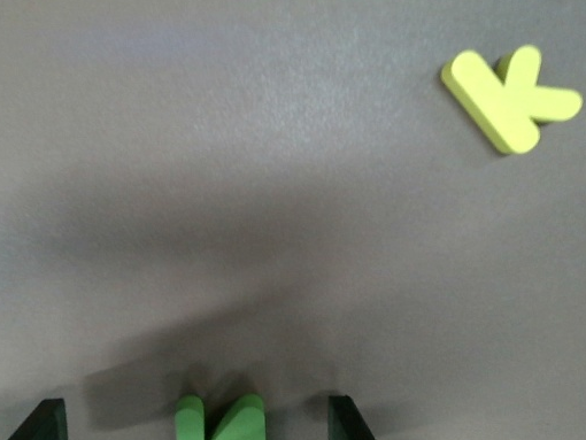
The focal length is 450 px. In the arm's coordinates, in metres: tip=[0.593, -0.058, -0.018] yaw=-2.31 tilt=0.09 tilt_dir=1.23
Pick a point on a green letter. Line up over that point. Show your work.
Green letter: at (241, 430)
Going straight down, the gripper lands at: (198, 404)
Gap right in the image: about 0.017 m
Gap up in the image: about 0.002 m
Image right, in the arm's axes = (cos(yaw), sin(yaw)) = (cos(-2.31), sin(-2.31)) = (-0.674, -0.739)
Image up, in the arm's axes = (-sin(yaw), cos(yaw)) = (0.739, -0.674)
Move = gap right * image right + gap up * image up = 0.017 * (-0.674, -0.739) + 0.002 * (0.739, -0.674) = (-0.010, -0.014) m
New position = tip + move = (0.593, -0.058) + (-0.010, -0.014) = (0.583, -0.072) m
Length of the move = sqrt((-0.010)^2 + (-0.014)^2) = 0.017 m
Lined up before the move (within 0.02 m)? 0.017 < 0.02, so yes
